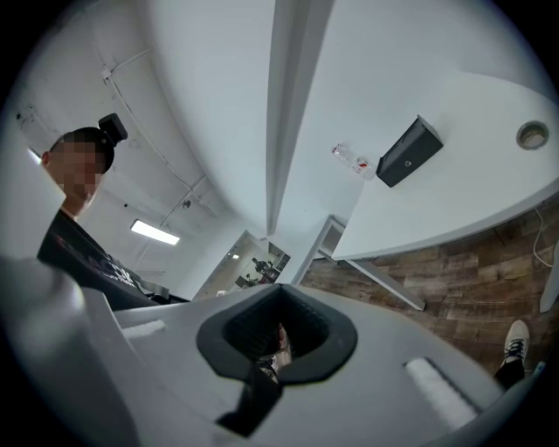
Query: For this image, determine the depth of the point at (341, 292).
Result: 1.47m.
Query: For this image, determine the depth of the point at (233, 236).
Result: 3.70m.
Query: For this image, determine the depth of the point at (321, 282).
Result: 2.15m.
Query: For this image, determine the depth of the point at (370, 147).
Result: 0.60m.
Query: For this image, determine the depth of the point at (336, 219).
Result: 1.36m.
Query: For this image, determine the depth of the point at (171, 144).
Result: 1.53m.
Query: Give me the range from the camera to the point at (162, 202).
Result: 2.01m.
